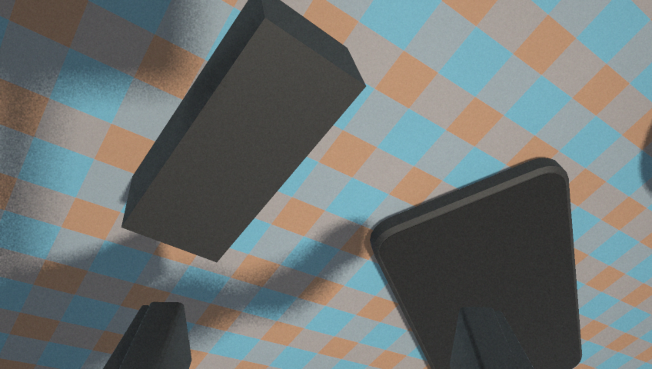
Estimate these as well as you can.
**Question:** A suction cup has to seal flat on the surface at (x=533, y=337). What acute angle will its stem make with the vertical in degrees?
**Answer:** 0°.

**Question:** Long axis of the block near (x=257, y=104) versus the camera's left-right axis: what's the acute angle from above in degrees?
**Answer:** 52°.

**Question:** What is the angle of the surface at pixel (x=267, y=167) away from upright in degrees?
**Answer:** 90°.

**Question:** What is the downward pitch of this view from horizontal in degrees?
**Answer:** 50°.

